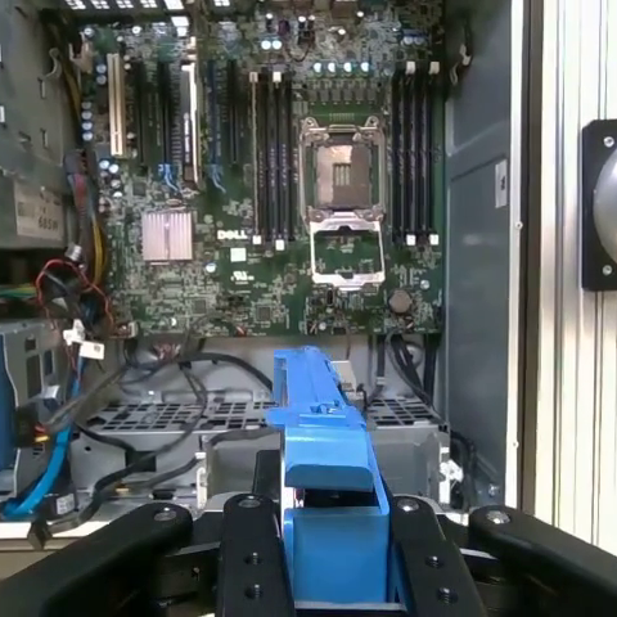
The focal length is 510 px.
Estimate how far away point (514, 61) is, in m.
0.32
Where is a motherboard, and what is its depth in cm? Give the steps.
Location: (264, 135)
Opposite edges: (95, 167), (441, 167)
Apparent span = 441 - 95 = 346 px
True span ≈ 31.2 cm
Depth = focal length * true span / apparent span = 510 * 31.2 / 346 = 46.0 cm
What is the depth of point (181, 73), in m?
0.39
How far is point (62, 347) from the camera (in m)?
0.42
